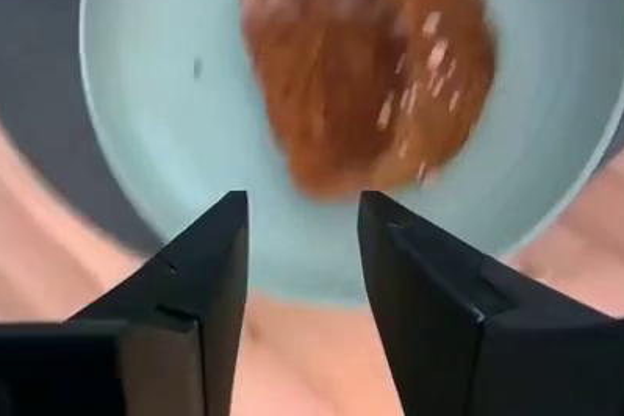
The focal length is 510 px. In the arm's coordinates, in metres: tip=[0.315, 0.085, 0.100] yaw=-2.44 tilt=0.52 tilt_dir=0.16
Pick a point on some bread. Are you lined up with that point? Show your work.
Bread: at (371, 50)
Spot straight below the gripper: (402, 164)
Gap right in the picture ≈ -0.011 m
Gap up in the picture ≈ 0.042 m
Picture right, in the arm's axes = (cos(yaw), sin(yaw)) = (cos(-2.44), sin(-2.44)) = (-0.764, -0.645)
Picture up, in the arm's axes = (-sin(yaw), cos(yaw)) = (0.645, -0.764)
Move = gap right × picture right + gap up × picture up = -0.011 × (-0.764, -0.645) + 0.042 × (0.645, -0.764) = (0.035, -0.025) m
Target = tip + move = (0.315, 0.085) + (0.035, -0.025) = (0.350, 0.060) m
Distance to move = √(0.035² + (-0.025)²) = 0.043 m
Lined up (within 0.02 m)? 0.043 ≥ 0.02, so no
